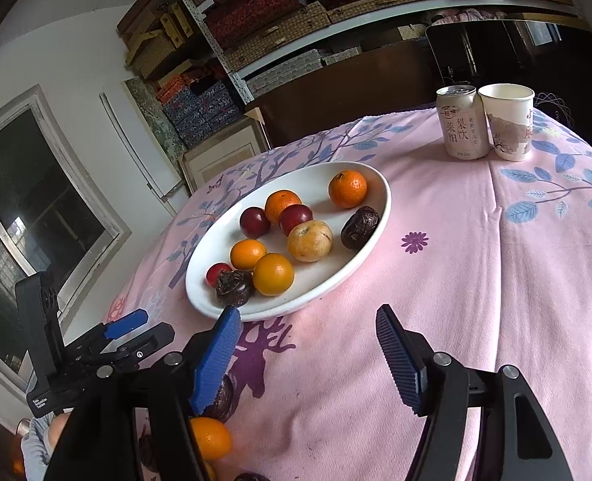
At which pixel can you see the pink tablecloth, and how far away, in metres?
(492,252), 0.159 metres

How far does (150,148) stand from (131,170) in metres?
0.19

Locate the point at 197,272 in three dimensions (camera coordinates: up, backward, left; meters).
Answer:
(-0.039, -0.297, 0.123)

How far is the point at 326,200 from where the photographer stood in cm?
32.4

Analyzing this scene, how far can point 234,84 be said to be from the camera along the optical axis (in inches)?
43.42

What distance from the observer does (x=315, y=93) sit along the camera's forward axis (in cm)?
101.2

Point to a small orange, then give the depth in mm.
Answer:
(210,436), 129 mm

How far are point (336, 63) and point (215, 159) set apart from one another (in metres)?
0.84

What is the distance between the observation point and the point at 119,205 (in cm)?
116.5

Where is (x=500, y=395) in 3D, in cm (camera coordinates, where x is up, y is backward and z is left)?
(-4.9, -4.8, -6.4)

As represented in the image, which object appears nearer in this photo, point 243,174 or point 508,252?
point 508,252

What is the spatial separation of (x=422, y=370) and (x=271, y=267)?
16.5 centimetres

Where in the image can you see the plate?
(373, 207)

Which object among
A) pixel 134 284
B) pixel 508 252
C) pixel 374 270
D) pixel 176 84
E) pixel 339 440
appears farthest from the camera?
pixel 176 84

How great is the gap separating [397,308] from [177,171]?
5.430 feet

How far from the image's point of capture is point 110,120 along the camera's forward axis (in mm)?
1073

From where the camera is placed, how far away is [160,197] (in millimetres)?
1394

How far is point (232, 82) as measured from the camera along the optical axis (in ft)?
3.60

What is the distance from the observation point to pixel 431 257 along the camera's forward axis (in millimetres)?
191

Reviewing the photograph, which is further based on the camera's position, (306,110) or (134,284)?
(306,110)
